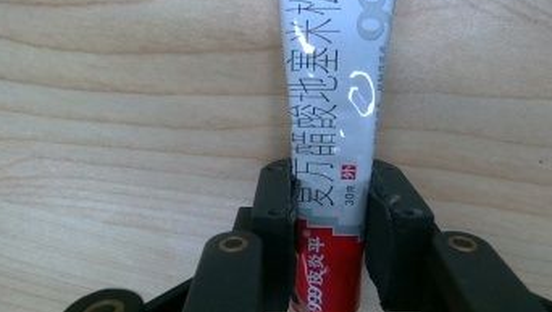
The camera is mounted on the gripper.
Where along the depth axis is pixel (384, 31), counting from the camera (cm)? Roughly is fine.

7

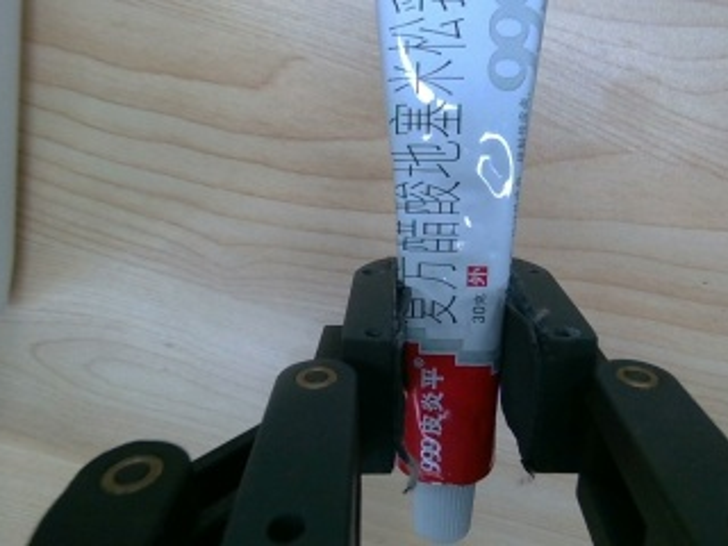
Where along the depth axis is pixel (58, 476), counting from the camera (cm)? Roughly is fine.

22

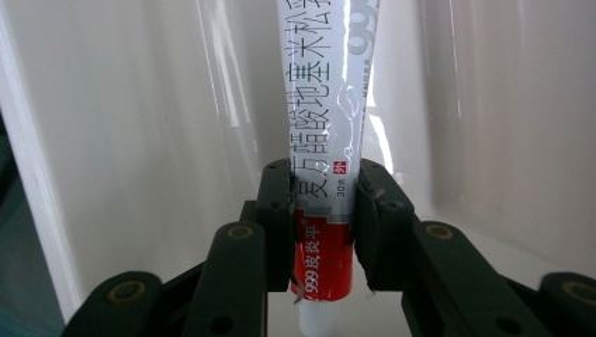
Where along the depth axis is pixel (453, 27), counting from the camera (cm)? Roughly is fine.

18

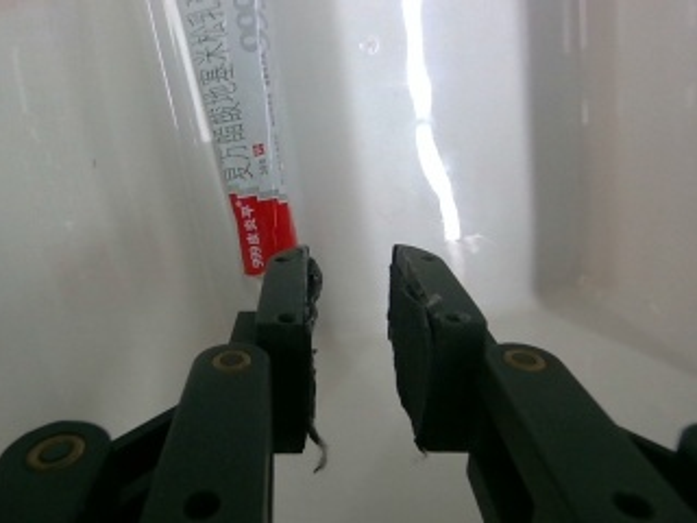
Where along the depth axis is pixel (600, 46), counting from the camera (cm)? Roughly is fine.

17

